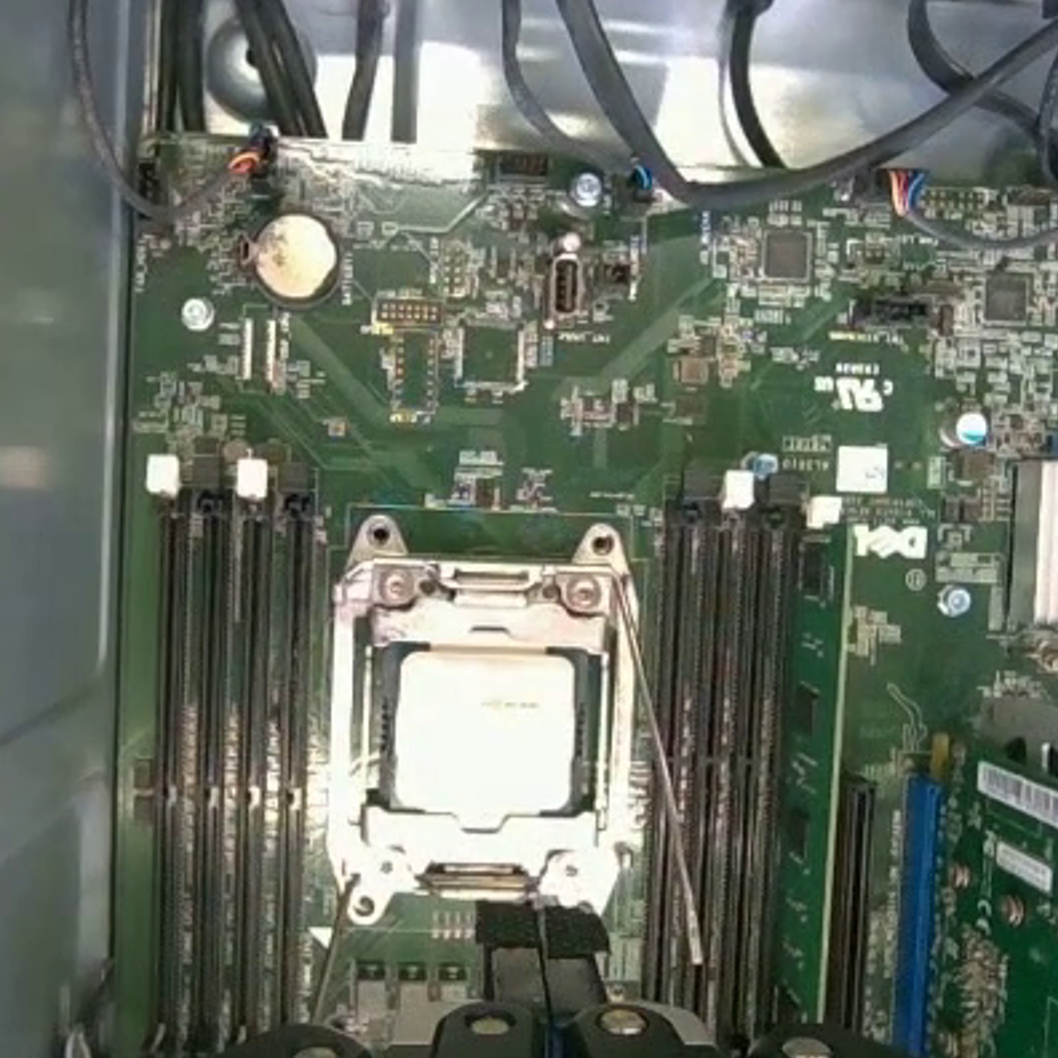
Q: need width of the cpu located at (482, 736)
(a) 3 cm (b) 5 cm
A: (b) 5 cm
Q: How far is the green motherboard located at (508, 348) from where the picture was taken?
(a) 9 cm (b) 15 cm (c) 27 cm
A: (c) 27 cm
